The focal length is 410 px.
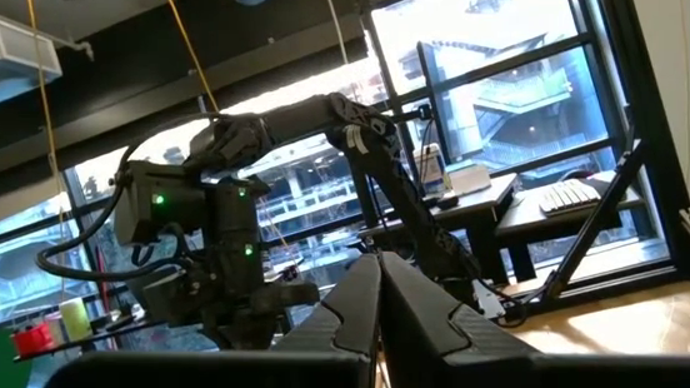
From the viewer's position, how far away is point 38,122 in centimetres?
325.7

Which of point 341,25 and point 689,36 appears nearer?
point 689,36

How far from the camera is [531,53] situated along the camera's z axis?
3037 mm

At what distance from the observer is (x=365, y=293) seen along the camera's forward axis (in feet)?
0.250

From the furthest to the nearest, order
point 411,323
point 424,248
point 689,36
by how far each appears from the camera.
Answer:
point 689,36 > point 424,248 > point 411,323

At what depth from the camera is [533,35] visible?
3018mm

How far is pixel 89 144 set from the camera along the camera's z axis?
3.290 m

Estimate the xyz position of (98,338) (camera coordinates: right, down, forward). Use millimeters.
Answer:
(-1345, 786, 2160)

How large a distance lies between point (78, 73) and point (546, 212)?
11.634 ft

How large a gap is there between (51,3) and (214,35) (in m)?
1.070

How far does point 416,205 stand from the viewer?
63.3 centimetres

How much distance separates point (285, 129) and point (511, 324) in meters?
0.506

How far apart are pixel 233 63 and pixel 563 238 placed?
2724 millimetres

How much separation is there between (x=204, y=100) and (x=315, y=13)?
3.568 feet

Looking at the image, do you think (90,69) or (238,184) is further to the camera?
(90,69)

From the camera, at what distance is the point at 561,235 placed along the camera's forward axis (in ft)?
3.476

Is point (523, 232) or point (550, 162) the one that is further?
point (550, 162)

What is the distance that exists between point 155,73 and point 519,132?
2864 millimetres

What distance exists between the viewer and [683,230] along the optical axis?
0.644 metres

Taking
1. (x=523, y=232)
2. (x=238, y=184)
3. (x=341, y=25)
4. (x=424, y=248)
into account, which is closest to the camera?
(x=238, y=184)

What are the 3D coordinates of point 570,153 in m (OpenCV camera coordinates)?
(1.715, -0.309, 3.070)

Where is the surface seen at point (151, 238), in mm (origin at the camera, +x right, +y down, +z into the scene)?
(-177, 41, 368)

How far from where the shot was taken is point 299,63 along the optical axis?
311.8 cm
